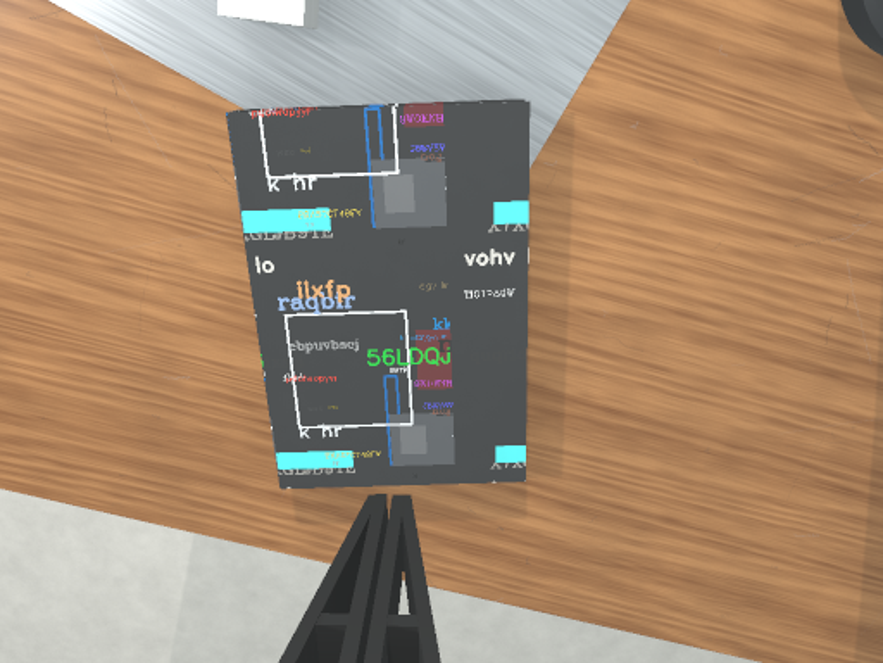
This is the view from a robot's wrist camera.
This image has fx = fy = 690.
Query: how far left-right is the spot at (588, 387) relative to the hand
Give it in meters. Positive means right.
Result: 0.083
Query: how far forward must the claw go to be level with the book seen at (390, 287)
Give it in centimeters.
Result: 23.9
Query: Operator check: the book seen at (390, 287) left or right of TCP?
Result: left
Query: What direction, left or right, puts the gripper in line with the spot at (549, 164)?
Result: right
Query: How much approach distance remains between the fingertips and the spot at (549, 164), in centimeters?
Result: 26.2
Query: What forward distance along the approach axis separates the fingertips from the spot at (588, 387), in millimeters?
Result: 265
